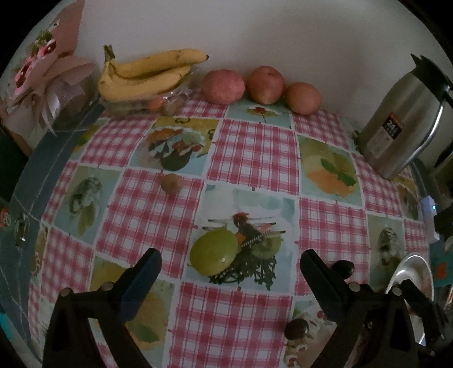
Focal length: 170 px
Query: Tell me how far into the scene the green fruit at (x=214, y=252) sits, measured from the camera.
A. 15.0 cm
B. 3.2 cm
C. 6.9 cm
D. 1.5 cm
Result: A
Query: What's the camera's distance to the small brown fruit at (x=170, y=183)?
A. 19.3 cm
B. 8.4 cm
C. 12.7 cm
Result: A
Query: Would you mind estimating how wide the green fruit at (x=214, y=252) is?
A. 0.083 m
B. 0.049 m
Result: B
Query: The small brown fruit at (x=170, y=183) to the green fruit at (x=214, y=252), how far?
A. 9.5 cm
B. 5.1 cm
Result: A
